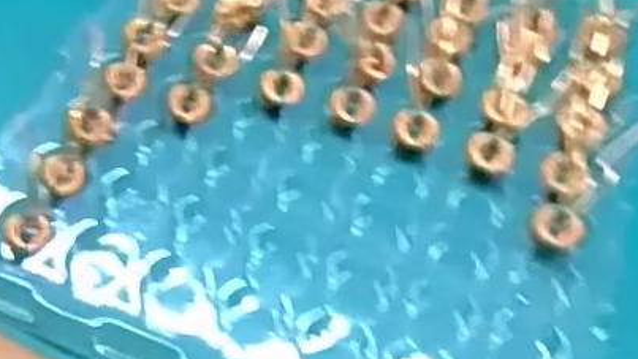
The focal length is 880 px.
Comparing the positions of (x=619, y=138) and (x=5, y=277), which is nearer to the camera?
(x=5, y=277)

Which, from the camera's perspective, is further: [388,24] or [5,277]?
[388,24]

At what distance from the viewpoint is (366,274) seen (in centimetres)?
41.1

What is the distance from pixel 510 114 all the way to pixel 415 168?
54 mm

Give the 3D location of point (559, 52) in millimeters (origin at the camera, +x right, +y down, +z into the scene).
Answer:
(120, -64, 457)

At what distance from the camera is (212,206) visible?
424mm

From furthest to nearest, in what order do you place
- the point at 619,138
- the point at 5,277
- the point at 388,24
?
the point at 388,24 → the point at 619,138 → the point at 5,277

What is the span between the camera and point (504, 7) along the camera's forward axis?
483 millimetres

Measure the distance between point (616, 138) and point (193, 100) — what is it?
0.204 meters

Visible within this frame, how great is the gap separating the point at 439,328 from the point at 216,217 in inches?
4.55

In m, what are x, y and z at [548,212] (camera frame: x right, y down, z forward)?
(0.104, 0.015, 0.416)

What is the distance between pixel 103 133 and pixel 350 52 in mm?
135

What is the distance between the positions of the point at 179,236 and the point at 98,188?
44mm

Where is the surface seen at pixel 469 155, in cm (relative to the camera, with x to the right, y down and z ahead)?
(7.2, -1.2, 43.6)

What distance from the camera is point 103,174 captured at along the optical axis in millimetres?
414

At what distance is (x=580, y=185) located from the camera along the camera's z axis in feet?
1.396

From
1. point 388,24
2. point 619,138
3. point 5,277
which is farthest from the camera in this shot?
point 388,24

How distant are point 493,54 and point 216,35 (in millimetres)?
146

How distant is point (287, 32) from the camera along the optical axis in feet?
1.509

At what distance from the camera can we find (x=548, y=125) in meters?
0.441

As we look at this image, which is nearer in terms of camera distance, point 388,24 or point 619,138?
point 619,138

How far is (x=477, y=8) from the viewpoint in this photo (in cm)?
48.4

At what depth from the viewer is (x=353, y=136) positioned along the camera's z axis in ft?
1.451
